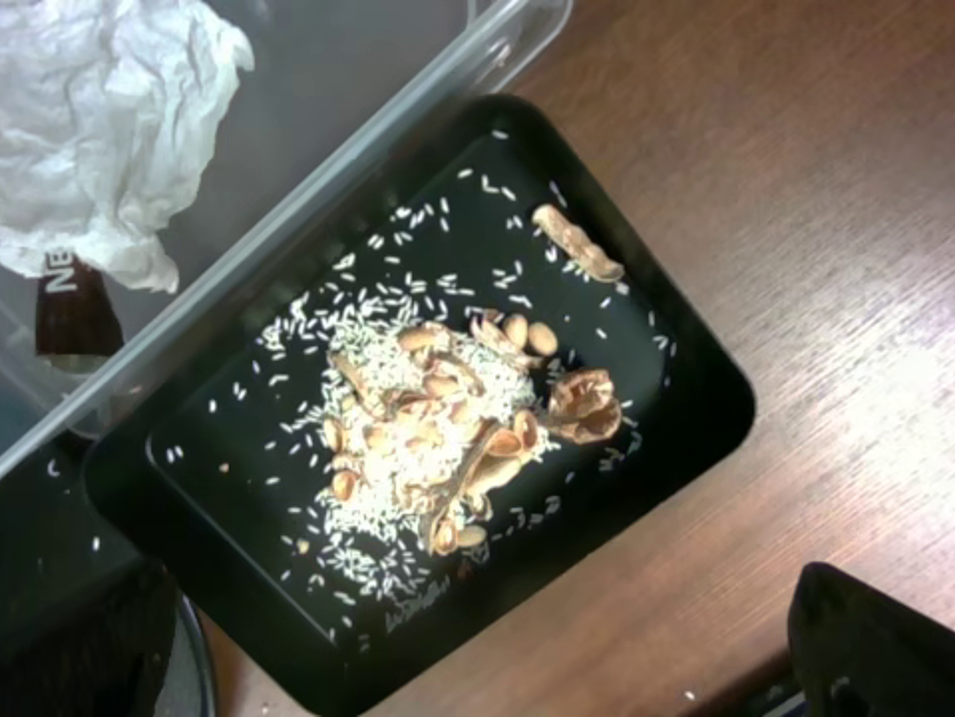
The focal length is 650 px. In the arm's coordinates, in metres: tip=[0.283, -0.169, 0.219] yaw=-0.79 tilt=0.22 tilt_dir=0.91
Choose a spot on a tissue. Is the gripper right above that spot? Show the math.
Tissue: pixel (60, 92)
Spot straight below the gripper: (493, 332)
Gap right in the picture ≈ -0.162 m
Gap up in the picture ≈ 0.099 m
Picture right, in the arm's axes = (cos(yaw), sin(yaw)) = (cos(-0.79), sin(-0.79)) = (0.704, -0.710)
Picture up, in the arm's axes = (-sin(yaw), cos(yaw)) = (0.710, 0.704)
Move = gap right * picture right + gap up * picture up = -0.162 * (0.704, -0.710) + 0.099 * (0.710, 0.704) = (-0.044, 0.185) m
Goal = tip + move = (0.283, -0.169) + (-0.044, 0.185) = (0.239, 0.016) m
Length of the move = sqrt((-0.044)^2 + 0.185^2) = 0.190 m
Lined up (within 0.02 m)? 0.190 >= 0.02, so no
